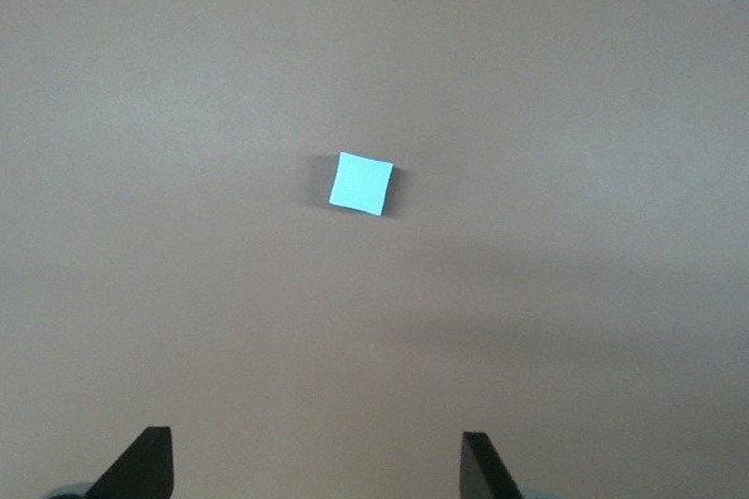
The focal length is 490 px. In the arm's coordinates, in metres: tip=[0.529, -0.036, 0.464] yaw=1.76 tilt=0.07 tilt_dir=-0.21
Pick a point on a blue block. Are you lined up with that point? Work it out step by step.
Blue block: at (361, 183)
Spot straight below the gripper: (349, 268)
Error right in the image ≈ 0.016 m
Error up in the image ≈ 0.105 m
Image right, in the arm's axes = (cos(yaw), sin(yaw)) = (cos(1.76), sin(1.76)) = (-0.188, 0.982)
Image up, in the arm's axes = (-sin(yaw), cos(yaw)) = (-0.982, -0.188)
Move = error right × image right + error up × image up = 0.016 × (-0.188, 0.982) + 0.105 × (-0.982, -0.188) = (-0.106, -0.004) m
Goal = tip + move = (0.529, -0.036) + (-0.106, -0.004) = (0.423, -0.040) m
Length of the move = √((-0.106)² + (-0.004)²) = 0.106 m
Lined up (within 0.02 m)? 0.106 ≥ 0.02, so no
